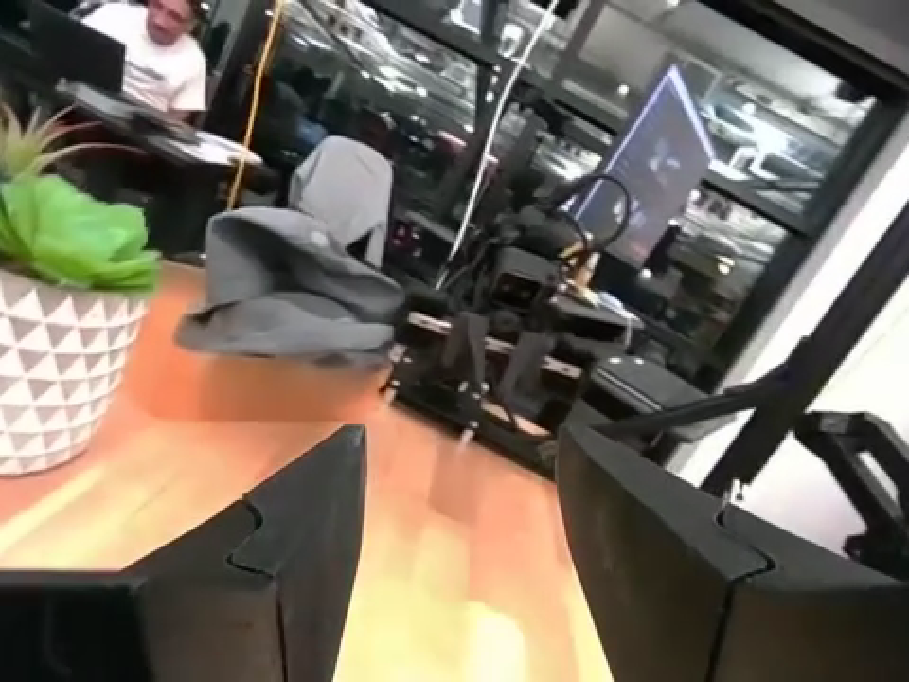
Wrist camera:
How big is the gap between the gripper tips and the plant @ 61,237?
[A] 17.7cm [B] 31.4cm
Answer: B
